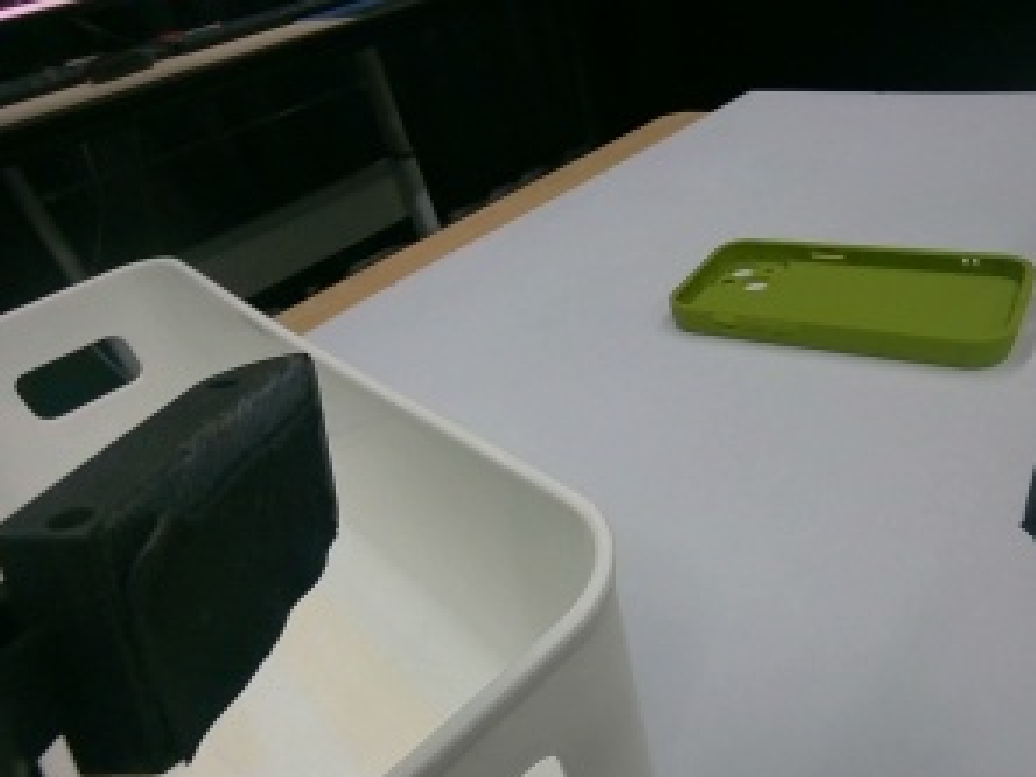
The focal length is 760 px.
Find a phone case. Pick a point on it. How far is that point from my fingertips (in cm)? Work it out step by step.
Where the fingertips would meet: pixel (698, 464), depth ≈ 11.2 cm
Phone case: pixel (911, 306), depth ≈ 33.7 cm
Forward = object depth - fingertip depth = 33.7 - 11.2 = 22.5 cm
Right of the fingertips ≈ 11.6 cm
Down from the fingertips ≈ -5.7 cm
Distance = sqrt(forward^2 + right^2 + down^2) = sqrt(22.5^2 + 11.6^2 + (-5.7)^2) = 25.9 cm
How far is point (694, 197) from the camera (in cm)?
50.3
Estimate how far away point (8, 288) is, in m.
1.46
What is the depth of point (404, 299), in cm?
45.5
